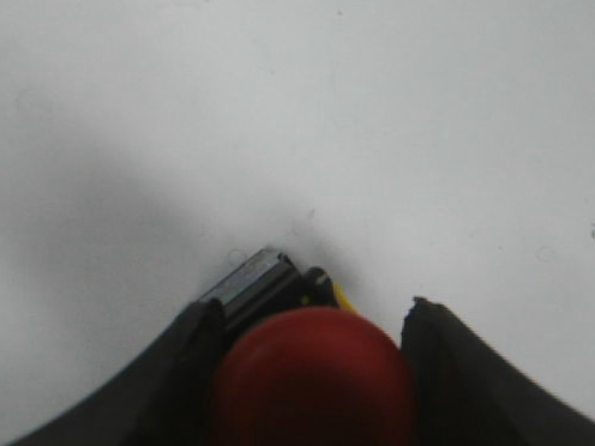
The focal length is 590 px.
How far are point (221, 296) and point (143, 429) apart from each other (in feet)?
0.255

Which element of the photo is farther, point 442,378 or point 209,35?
point 209,35

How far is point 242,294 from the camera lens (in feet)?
0.469

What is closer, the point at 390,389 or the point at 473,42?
the point at 390,389

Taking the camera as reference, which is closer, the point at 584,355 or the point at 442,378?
the point at 442,378

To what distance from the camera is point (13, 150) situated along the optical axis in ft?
0.520

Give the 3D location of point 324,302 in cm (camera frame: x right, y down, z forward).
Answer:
(0.7, 2.0, 15.1)

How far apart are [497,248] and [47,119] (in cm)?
14.5

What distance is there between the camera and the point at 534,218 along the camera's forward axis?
20.1cm

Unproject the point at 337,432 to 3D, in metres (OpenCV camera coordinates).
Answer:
(0.007, 0.036, 0.104)

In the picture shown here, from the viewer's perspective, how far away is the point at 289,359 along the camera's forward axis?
0.104 metres

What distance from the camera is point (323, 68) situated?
17.8cm

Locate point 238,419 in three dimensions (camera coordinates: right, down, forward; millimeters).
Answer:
(-10, 34, 104)

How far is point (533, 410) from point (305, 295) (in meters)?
0.076

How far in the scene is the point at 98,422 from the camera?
77 millimetres

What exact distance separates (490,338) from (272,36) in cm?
12.2

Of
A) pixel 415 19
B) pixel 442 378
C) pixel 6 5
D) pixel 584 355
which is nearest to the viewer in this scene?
pixel 442 378

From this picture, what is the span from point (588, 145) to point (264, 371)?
0.516 ft

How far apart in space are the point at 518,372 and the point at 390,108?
0.362 feet

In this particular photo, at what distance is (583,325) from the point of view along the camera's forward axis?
0.209 m

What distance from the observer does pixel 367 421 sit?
0.104m

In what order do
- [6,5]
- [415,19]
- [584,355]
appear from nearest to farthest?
[6,5] < [415,19] < [584,355]

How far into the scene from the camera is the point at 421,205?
7.48 inches
